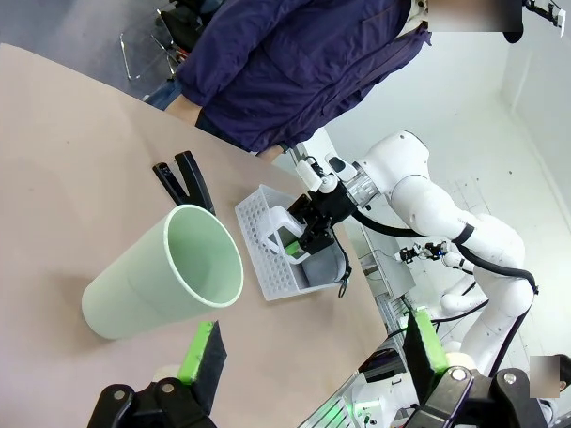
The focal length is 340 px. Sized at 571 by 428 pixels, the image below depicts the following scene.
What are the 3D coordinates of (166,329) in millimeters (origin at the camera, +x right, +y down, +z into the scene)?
(-149, 145, 392)

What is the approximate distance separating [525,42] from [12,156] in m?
3.03

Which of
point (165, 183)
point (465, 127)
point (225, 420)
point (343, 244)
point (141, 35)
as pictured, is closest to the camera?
point (225, 420)

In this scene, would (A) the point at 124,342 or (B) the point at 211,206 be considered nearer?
(A) the point at 124,342

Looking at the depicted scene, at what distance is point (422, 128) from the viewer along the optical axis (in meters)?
3.02

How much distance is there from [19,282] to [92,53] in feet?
6.37

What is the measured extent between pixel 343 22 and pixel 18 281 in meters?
0.69

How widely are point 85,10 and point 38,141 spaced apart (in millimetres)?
2135

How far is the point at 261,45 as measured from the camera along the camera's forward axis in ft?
2.15

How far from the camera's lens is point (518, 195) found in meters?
2.57

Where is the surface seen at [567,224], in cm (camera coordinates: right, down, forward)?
(251.7, 8.1, 228.8)

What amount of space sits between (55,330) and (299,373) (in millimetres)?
447

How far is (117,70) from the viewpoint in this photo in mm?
1794

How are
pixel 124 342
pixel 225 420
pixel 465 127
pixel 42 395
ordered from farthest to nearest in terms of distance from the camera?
1. pixel 465 127
2. pixel 225 420
3. pixel 124 342
4. pixel 42 395

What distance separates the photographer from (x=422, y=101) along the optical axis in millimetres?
2682

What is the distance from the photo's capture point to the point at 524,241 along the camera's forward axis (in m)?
2.50

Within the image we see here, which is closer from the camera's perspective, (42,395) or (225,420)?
(42,395)

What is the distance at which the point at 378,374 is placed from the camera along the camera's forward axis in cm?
217.1

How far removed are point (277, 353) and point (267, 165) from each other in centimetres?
49.6

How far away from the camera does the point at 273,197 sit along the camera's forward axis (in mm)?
710

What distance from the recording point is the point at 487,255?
54.4 centimetres

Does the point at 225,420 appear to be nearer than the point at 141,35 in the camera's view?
Yes

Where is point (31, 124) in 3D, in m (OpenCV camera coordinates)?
(-0.312, -0.112, 0.325)
